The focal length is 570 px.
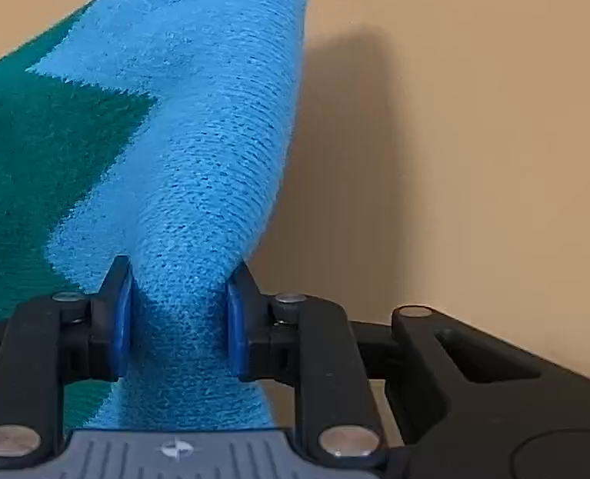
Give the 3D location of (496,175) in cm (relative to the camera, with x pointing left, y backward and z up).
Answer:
(-8.3, -22.4, 2.3)

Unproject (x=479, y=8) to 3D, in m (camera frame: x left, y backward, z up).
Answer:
(-0.092, -0.249, 0.105)

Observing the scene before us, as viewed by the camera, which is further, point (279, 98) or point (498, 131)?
point (498, 131)

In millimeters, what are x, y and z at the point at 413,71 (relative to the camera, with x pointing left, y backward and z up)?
(-56, -250, 74)

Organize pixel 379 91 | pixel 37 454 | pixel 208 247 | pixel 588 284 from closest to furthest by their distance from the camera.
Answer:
pixel 37 454 → pixel 208 247 → pixel 588 284 → pixel 379 91

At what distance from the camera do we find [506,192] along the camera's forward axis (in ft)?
0.722

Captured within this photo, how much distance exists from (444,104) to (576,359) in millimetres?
120

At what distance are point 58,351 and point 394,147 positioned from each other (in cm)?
18.9

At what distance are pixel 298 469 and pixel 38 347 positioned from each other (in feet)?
0.140

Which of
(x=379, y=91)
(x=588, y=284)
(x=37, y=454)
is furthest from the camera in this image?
(x=379, y=91)

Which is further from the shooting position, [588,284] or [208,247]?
[588,284]

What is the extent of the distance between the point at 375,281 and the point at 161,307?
0.400 ft

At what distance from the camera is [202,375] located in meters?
0.124

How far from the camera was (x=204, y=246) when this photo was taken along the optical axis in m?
0.122

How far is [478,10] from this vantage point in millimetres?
249

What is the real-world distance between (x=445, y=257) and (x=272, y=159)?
0.112 metres

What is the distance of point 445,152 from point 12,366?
199mm

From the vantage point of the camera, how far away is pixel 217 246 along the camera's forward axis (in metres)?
0.123

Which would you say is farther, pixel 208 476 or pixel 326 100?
pixel 326 100

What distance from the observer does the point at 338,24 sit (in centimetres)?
27.2

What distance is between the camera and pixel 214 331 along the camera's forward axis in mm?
123

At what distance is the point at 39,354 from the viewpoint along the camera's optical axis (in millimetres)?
76

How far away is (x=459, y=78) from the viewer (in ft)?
0.793
